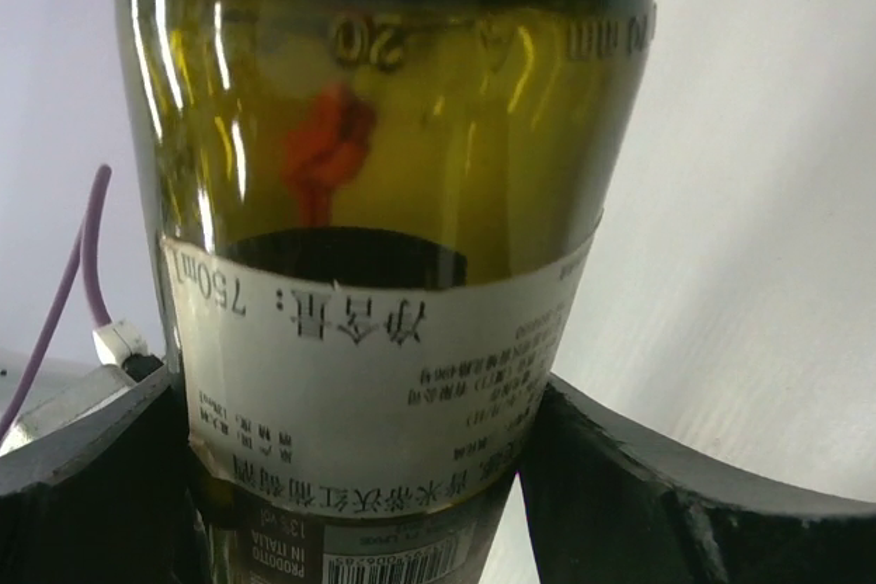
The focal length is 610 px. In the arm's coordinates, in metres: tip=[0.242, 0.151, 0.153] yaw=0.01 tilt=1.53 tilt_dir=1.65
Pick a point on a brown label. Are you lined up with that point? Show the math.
Brown label: pixel (376, 577)
Where the gripper would land if lowered straight down: (756, 461)
Gap right in the image ≈ 0.021 m, ignoring height (the point only appears left of the landing spot because of the viewpoint)
Gap up in the image ≈ -0.051 m
Image right, in the arm's axes = (cos(yaw), sin(yaw)) = (cos(0.01), sin(0.01)) = (1.000, 0.010)
Image up, in the arm's axes = (-sin(yaw), cos(yaw)) = (-0.010, 1.000)
Move = gap right * image right + gap up * image up = 0.021 * (1.000, 0.010) + (-0.051) * (-0.010, 1.000) = (0.022, -0.051) m
Goal = tip + move = (0.242, 0.151) + (0.022, -0.051) = (0.264, 0.100) m
Length of the move = sqrt(0.022^2 + (-0.051)^2) = 0.056 m
Lined up (within 0.02 m)? 0.056 >= 0.02, so no
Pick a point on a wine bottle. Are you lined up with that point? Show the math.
Wine bottle: pixel (381, 104)
Where the gripper would land if lowered straight down: (756, 461)
Gap right in the image ≈ 0.084 m, ignoring height (the point only appears left of the landing spot because of the viewpoint)
Gap up in the image ≈ -0.017 m, ignoring height (the point only appears above the landing spot because of the viewpoint)
Image right, in the arm's axes = (cos(yaw), sin(yaw)) = (cos(0.01), sin(0.01)) = (1.000, 0.010)
Image up, in the arm's axes = (-sin(yaw), cos(yaw)) = (-0.010, 1.000)
Move = gap right * image right + gap up * image up = 0.084 * (1.000, 0.010) + (-0.017) * (-0.010, 1.000) = (0.084, -0.016) m
Goal = tip + move = (0.242, 0.151) + (0.084, -0.016) = (0.326, 0.135) m
Length of the move = sqrt(0.084^2 + (-0.016)^2) = 0.086 m
Lined up (within 0.02 m)? 0.086 >= 0.02, so no
